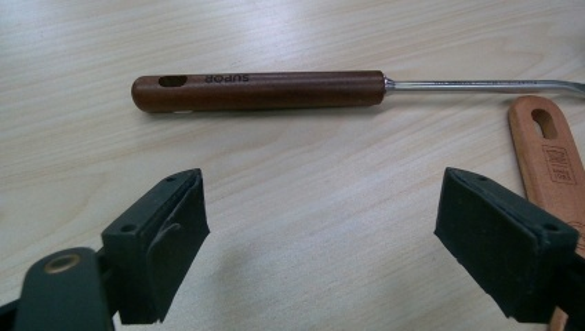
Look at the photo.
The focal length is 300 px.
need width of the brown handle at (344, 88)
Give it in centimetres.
1.7cm
